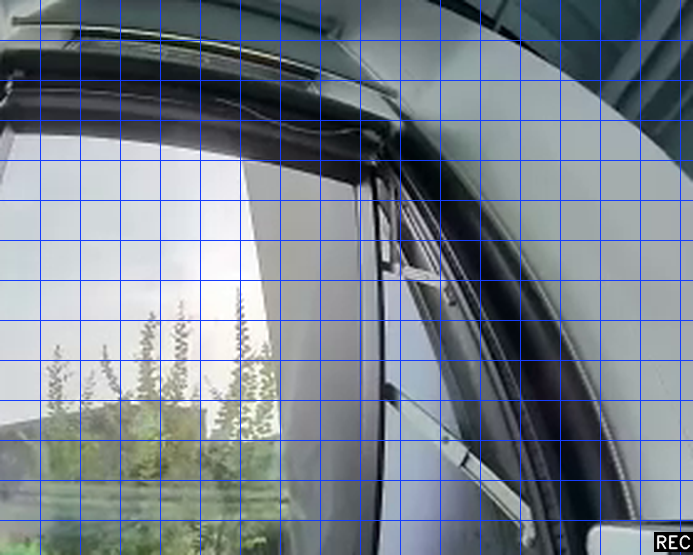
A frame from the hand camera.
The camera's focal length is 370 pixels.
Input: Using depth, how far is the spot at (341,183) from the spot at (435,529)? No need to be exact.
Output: About 65 cm apart.
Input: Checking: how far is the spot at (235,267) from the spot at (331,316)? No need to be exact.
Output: They're about 18 cm apart.
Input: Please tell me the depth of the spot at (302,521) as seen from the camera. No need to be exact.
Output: Approximately 50 cm.
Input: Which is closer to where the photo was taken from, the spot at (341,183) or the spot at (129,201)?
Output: That would be the spot at (129,201).
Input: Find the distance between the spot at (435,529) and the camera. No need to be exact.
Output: 52 cm from the camera.
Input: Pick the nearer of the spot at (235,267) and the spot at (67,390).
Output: That would be the spot at (67,390).
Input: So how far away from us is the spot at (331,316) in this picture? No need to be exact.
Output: It's roughly 66 cm from the lens.
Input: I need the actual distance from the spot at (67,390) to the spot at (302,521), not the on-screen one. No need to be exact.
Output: Best guess: 41 cm.
